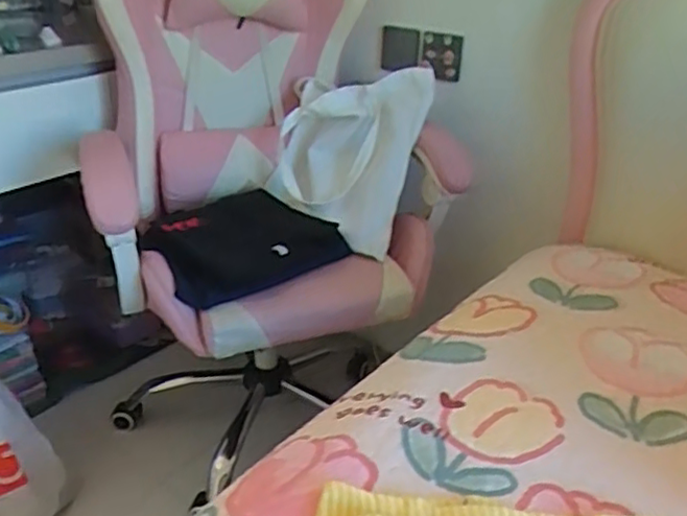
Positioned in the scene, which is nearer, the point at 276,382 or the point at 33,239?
the point at 276,382

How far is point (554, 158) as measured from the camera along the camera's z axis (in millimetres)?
1256

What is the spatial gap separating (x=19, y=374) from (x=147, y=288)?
50.8 cm

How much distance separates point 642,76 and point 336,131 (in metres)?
0.537

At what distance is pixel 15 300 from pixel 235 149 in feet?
1.810

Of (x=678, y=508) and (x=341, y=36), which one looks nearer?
(x=678, y=508)

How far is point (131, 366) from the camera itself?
160.8cm

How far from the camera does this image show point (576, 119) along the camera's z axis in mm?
1226

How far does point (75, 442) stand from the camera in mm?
1350

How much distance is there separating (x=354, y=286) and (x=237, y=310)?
204 mm

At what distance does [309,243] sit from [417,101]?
37.7 cm

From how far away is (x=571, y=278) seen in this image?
3.474ft

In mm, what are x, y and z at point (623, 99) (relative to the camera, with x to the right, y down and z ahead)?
(473, -267, 1152)

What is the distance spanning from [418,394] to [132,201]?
0.672m

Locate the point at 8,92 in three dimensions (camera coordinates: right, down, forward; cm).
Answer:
(-51.8, -25.6, 105.8)

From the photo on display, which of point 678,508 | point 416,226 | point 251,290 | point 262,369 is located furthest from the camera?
point 262,369

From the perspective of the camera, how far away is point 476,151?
4.245 ft

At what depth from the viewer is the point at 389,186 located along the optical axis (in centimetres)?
125.2

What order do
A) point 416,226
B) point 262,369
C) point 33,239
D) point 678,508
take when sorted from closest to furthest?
1. point 678,508
2. point 416,226
3. point 262,369
4. point 33,239

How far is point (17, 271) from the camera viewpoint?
145.4 cm

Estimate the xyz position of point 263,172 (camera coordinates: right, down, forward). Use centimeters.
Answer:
(-16.8, -17.9, 143.9)

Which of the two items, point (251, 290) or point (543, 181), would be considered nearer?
point (251, 290)

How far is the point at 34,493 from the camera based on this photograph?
1119 mm
